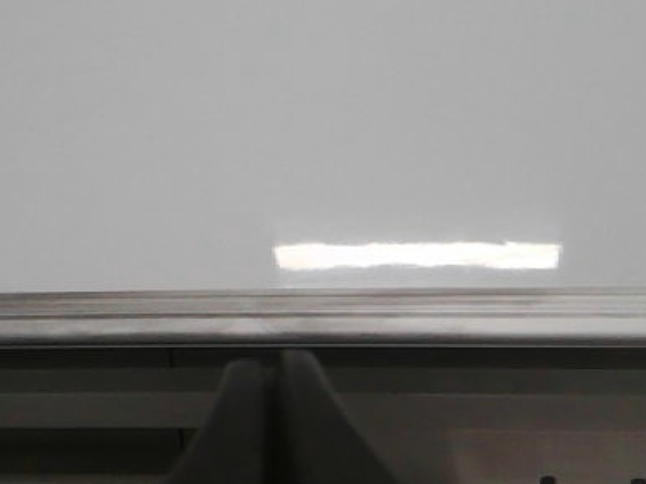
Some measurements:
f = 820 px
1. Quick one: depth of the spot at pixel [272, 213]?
Roughly 32.4 centimeters.
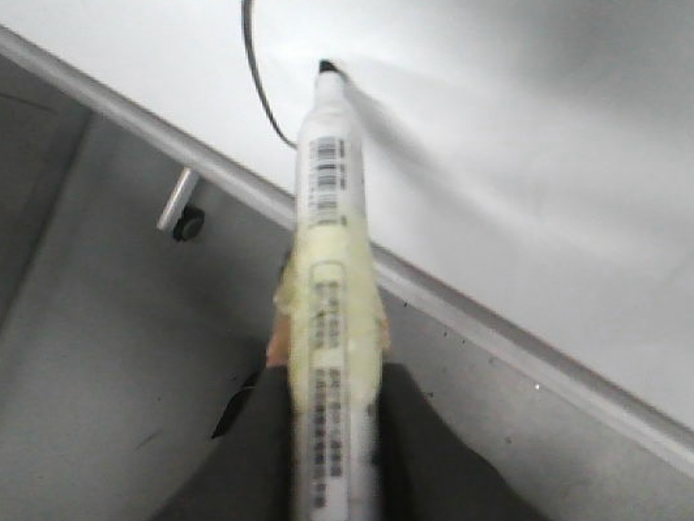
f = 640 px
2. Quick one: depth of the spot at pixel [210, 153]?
Roughly 24.4 centimeters.
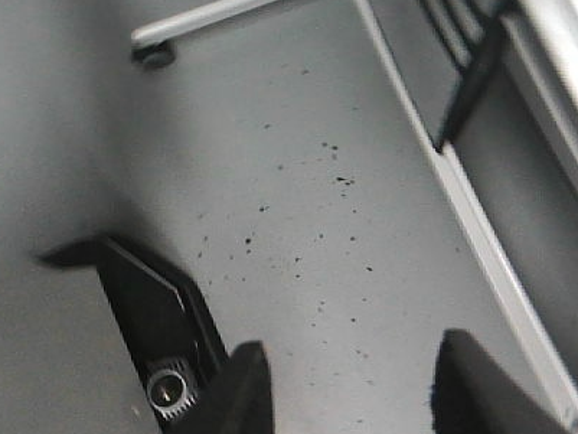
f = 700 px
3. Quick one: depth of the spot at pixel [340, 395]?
Roughly 106.0 centimeters.
